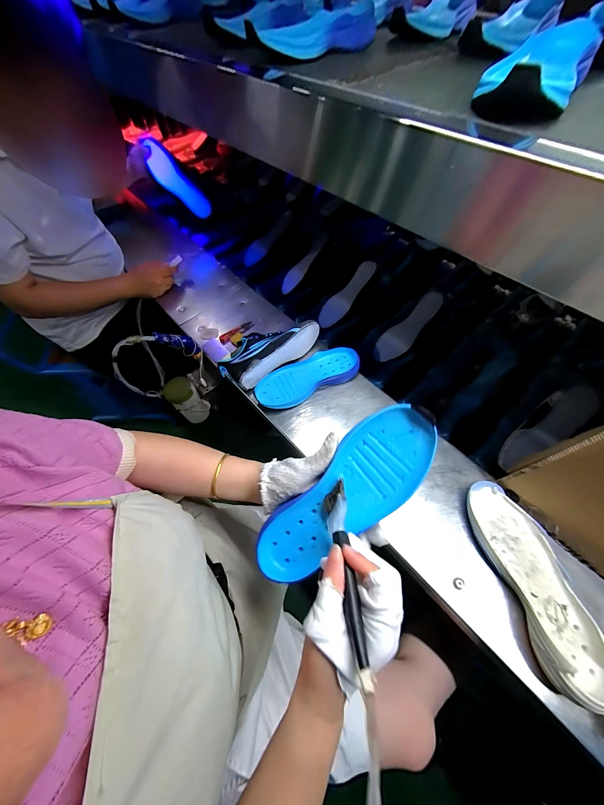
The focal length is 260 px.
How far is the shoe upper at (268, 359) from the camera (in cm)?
62.8
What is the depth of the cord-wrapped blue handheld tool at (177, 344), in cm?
61.2
